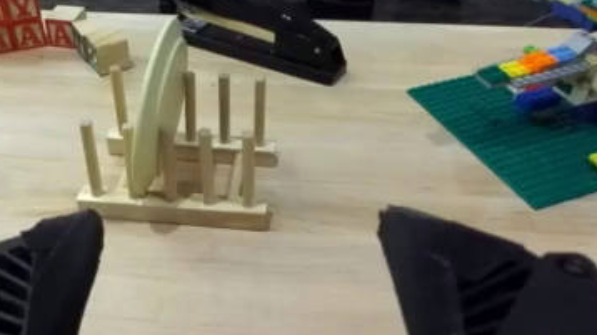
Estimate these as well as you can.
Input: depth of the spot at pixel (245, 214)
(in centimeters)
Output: 39.0 centimeters.
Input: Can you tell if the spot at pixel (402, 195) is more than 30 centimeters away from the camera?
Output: Yes.
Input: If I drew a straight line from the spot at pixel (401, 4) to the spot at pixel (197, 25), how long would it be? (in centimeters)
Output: 222.5 centimeters.
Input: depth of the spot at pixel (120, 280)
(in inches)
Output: 14.0 inches.
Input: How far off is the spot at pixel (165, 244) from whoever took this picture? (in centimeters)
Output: 38.3 centimeters.
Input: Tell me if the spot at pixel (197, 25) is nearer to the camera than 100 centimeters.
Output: Yes.
